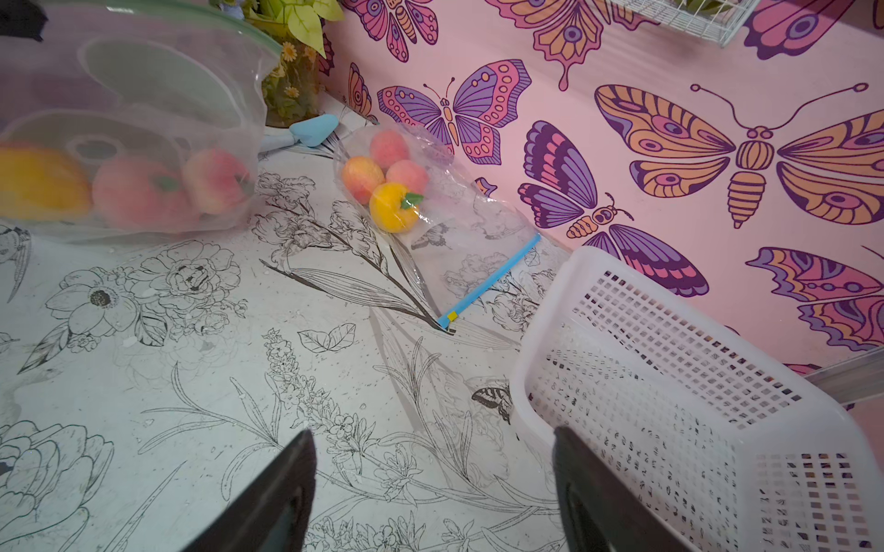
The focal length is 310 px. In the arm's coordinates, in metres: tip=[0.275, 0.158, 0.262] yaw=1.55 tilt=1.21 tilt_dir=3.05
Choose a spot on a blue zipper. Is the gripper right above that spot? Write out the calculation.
Blue zipper: pixel (498, 275)
Spot straight below the gripper: (376, 529)
Offset right in the image ≈ 0.145 m
Offset up in the image ≈ 0.292 m
Image right, in the arm's axes = (cos(yaw), sin(yaw)) = (cos(1.55), sin(1.55)) = (0.021, 1.000)
Image up, in the arm's axes = (-sin(yaw), cos(yaw)) = (-1.000, 0.021)
Move = offset right * image right + offset up * image up = 0.145 * (0.021, 1.000) + 0.292 * (-1.000, 0.021) = (-0.289, 0.151) m
Goal = tip + move = (0.275, 0.158) + (-0.289, 0.151) = (-0.014, 0.309) m
Distance to move = sqrt((-0.289)^2 + 0.151^2) = 0.326 m
Lined up (within 0.02 m)? 0.326 >= 0.02, so no
